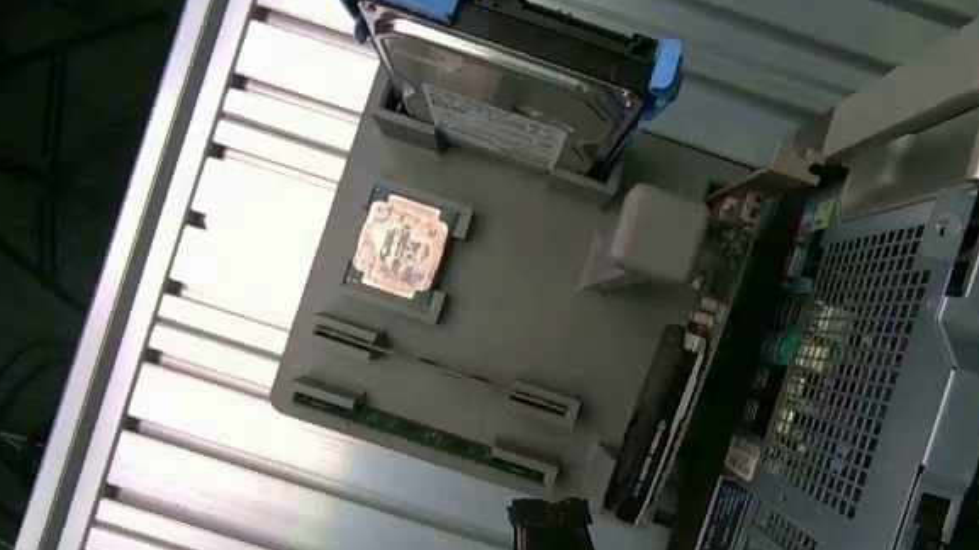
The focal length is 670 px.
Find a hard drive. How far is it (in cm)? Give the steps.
Pixel: (518, 80)
Opposite edges: (348, 11), (646, 121)
Span in the image = √((646 − 348)² + (121 − 11)²) = 318 px
Real span ≈ 11.2 cm
Distance from the camera = focal length × real span / span in the image = 670 × 11.2 / 318 = 23.6 cm
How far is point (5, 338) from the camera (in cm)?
116.7
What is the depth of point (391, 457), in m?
0.371
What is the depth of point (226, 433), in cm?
37.1
